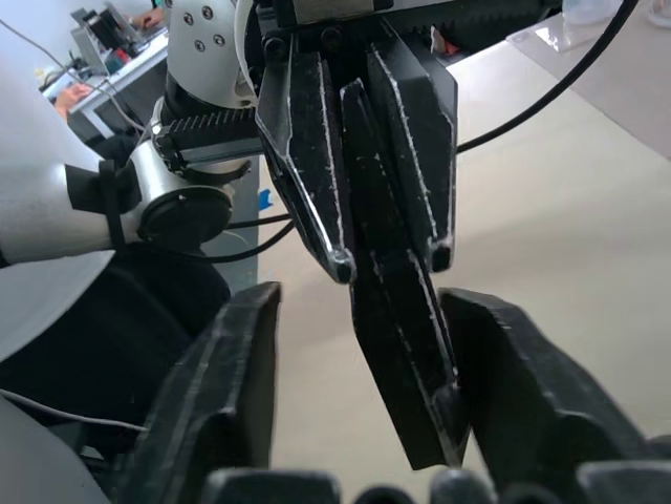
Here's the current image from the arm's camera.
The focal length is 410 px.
Operator: Let me know the depth of the point at 474,344. A rough figure will do.
Robot: roughly 8 centimeters
Operator: How far back from the lens is the point at 138,160? A rough figure will do.
Robot: roughly 26 centimeters
Operator: Work out how far the point at 613,222 is from the point at 438,382. A rough figure will do.
Robot: roughly 32 centimeters
Operator: Which one is more in the foreground, the point at 564,392 or the point at 613,222?
Robot: the point at 564,392
Operator: quick check: the point at 303,201 or the point at 285,47 closer to cam?
Robot: the point at 303,201
